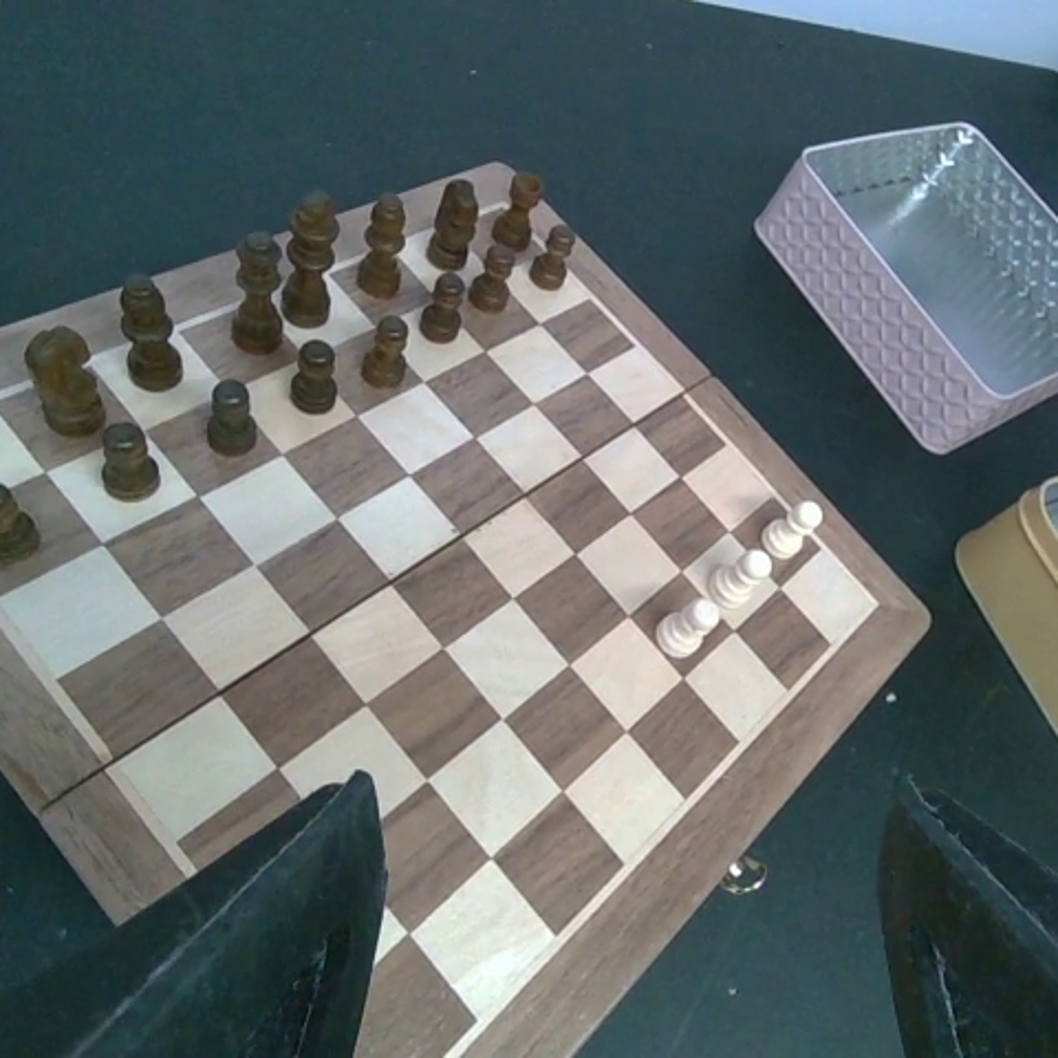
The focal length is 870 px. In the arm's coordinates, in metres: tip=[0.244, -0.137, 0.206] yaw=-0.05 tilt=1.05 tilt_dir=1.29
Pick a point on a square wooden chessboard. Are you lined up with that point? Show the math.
Square wooden chessboard: pixel (413, 594)
Going straight down, the gripper lands at: (400, 971)
Error right in the picture ≈ -0.014 m
Error up in the picture ≈ 0.112 m
Picture right, in the arm's axes = (cos(yaw), sin(yaw)) = (cos(-0.05), sin(-0.05)) = (0.999, -0.050)
Picture up, in the arm's axes = (-sin(yaw), cos(yaw)) = (0.050, 0.999)
Move = error right × picture right + error up × picture up = -0.014 × (0.999, -0.050) + 0.112 × (0.050, 0.999) = (-0.008, 0.113) m
New position = tip + move = (0.244, -0.137) + (-0.008, 0.113) = (0.236, -0.024) m
Length of the move = √((-0.008)² + 0.113²) = 0.113 m
Lined up (within 0.02 m)? 0.113 ≥ 0.02, so no
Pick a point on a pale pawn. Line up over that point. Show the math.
Pale pawn: pixel (682, 629)
Going straight down, the gripper lands at: (400, 971)
Error right in the picture ≈ 0.079 m
Error up in the picture ≈ 0.111 m
Picture right, in the arm's axes = (cos(yaw), sin(yaw)) = (cos(-0.05), sin(-0.05)) = (0.999, -0.050)
Picture up, in the arm's axes = (-sin(yaw), cos(yaw)) = (0.050, 0.999)
Move = error right × picture right + error up × picture up = 0.079 × (0.999, -0.050) + 0.111 × (0.050, 0.999) = (0.084, 0.107) m
New position = tip + move = (0.244, -0.137) + (0.084, 0.107) = (0.328, -0.030) m
Length of the move = √(0.084² + 0.107²) = 0.136 m
Lined up before the move (within 0.02 m)? 0.136 ≥ 0.02, so no
